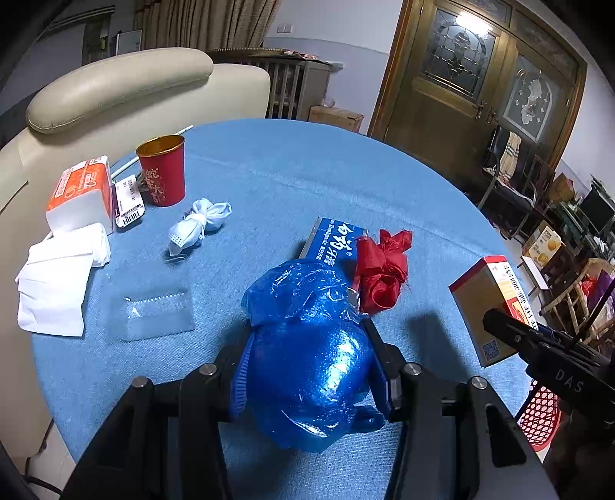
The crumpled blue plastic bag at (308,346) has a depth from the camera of 84 mm.
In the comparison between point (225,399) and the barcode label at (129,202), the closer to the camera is point (225,399).
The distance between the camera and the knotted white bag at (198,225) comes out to 216 mm.
